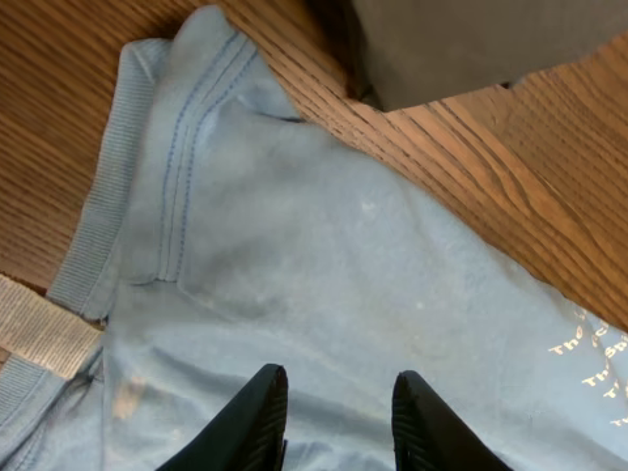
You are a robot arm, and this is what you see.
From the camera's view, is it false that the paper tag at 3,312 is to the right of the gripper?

yes

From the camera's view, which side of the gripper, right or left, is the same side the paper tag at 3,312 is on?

left

